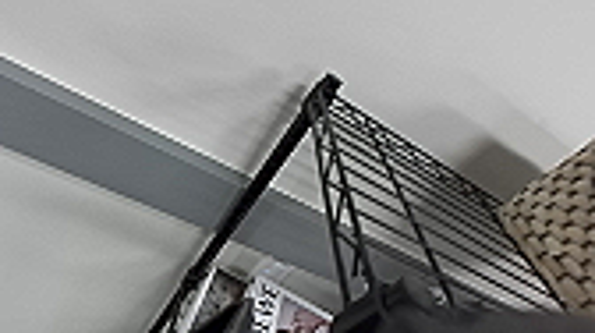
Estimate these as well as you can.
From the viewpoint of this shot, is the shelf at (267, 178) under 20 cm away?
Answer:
no
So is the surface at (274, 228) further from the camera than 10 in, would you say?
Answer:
yes
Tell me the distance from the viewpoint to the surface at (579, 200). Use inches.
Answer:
15.1 in
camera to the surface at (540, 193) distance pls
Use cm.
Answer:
42.6 cm
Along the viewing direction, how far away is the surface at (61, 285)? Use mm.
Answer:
726 mm
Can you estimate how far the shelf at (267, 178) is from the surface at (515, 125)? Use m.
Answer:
0.429 m
